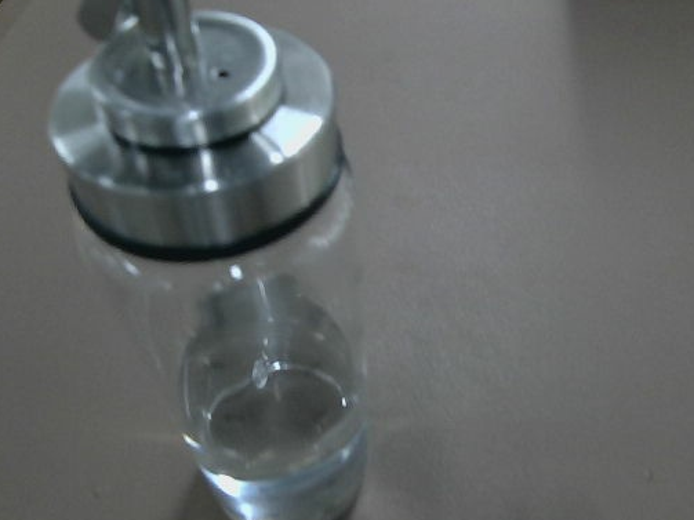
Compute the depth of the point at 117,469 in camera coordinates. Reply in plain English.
The point at 117,469 sits about 236 millimetres away.

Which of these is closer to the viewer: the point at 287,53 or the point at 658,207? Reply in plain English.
It looks like the point at 287,53 is nearer.

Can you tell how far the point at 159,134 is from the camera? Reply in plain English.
107 millimetres.

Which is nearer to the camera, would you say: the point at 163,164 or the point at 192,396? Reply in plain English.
The point at 163,164, I think.

